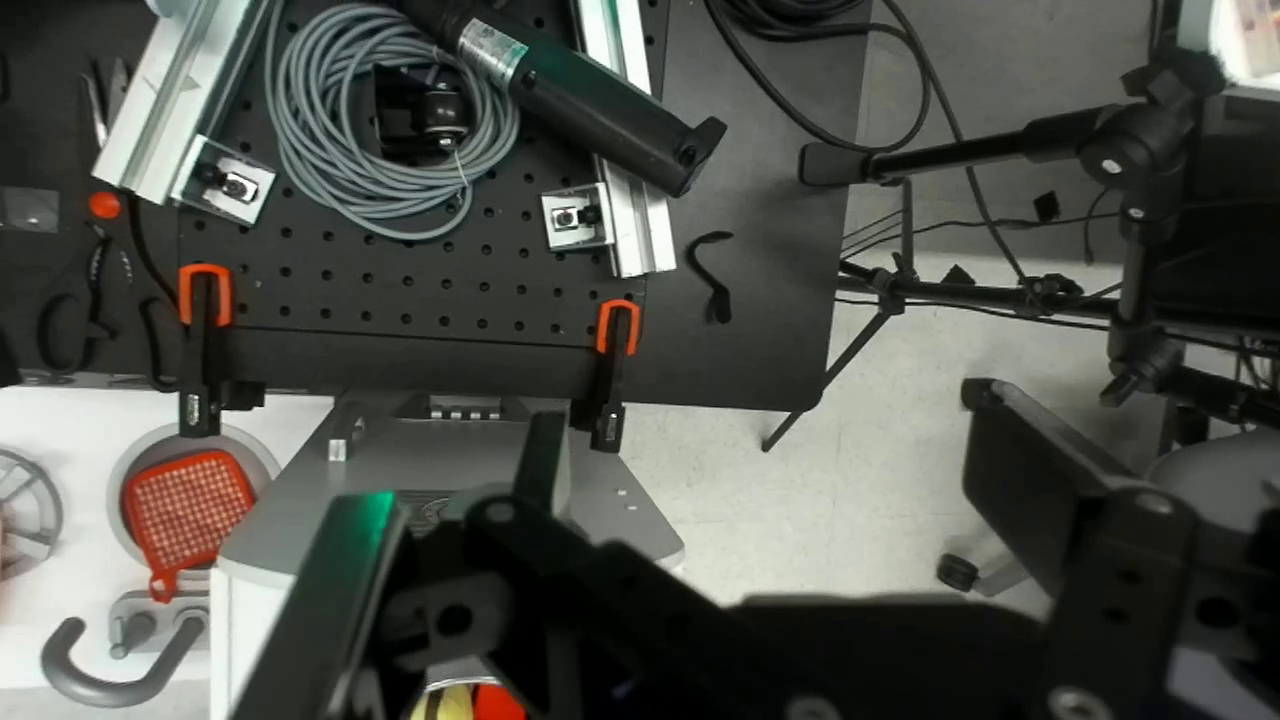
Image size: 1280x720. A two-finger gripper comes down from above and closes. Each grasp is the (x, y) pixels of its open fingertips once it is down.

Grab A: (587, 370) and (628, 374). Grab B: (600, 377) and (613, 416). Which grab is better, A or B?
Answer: A

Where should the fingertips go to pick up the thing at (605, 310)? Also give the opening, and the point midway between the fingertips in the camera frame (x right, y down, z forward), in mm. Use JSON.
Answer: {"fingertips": [[585, 367], [630, 375]], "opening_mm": 33, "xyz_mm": [-21, 9, 519]}

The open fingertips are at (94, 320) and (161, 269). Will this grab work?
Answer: No

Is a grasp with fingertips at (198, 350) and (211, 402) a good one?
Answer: No

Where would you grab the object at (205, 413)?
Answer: [[170, 380], [239, 328]]

